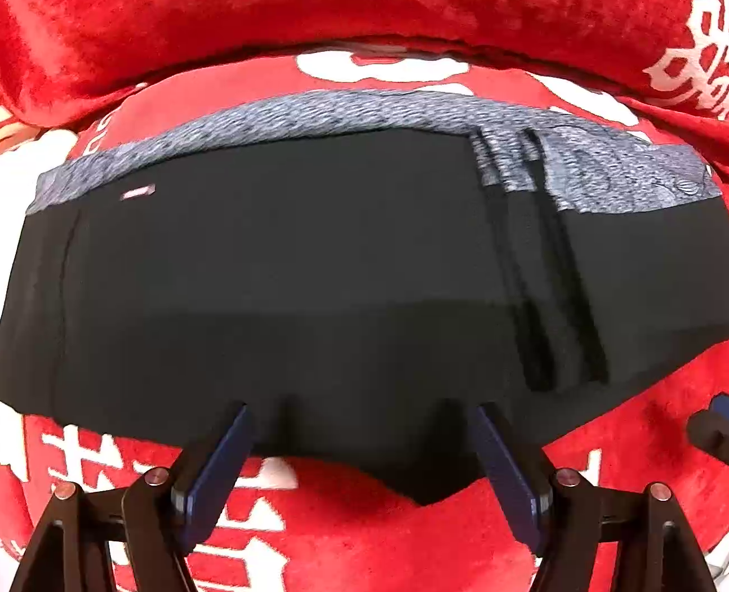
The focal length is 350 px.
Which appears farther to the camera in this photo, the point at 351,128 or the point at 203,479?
the point at 351,128

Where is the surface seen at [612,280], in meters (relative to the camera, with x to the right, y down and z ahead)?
(0.119, -0.009, 0.137)

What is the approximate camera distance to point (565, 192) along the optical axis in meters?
0.15

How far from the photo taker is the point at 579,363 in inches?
5.27

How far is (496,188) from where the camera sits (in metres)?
0.17

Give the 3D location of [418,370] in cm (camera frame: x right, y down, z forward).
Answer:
(2.4, 3.3, 15.3)

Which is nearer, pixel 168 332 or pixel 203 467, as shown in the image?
pixel 203 467

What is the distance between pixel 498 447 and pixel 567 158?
152 mm

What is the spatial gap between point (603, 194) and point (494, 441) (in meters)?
0.15

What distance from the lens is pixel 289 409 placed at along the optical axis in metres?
0.15

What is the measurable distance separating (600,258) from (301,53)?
258 millimetres

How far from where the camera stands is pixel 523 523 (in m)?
0.07

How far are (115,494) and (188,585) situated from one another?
0.04m

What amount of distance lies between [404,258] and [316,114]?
0.301ft

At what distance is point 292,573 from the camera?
0.14 m

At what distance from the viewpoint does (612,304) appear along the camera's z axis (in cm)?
13.2

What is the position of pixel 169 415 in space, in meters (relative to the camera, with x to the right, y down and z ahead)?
(-0.095, 0.057, 0.144)

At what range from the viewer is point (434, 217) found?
16.9cm

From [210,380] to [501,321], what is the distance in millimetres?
140

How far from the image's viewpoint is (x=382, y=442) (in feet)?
0.48
